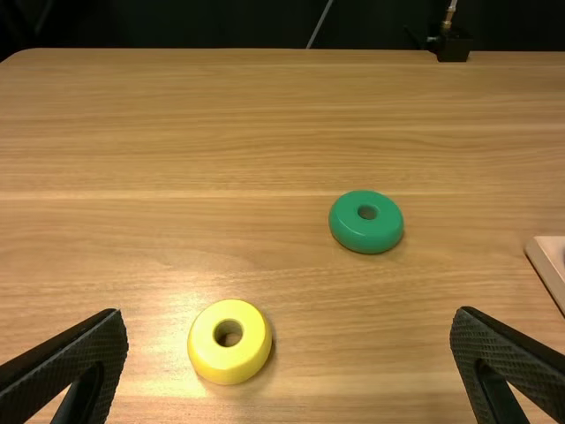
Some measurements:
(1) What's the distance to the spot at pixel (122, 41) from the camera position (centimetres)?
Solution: 58.6 centimetres
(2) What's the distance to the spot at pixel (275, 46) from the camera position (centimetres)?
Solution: 58.9 centimetres
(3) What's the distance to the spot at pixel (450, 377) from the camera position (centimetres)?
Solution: 19.7 centimetres
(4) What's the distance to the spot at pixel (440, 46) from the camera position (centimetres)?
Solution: 52.6 centimetres
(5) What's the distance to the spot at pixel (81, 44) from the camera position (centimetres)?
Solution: 58.9 centimetres
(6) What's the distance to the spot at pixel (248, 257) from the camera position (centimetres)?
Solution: 25.8 centimetres
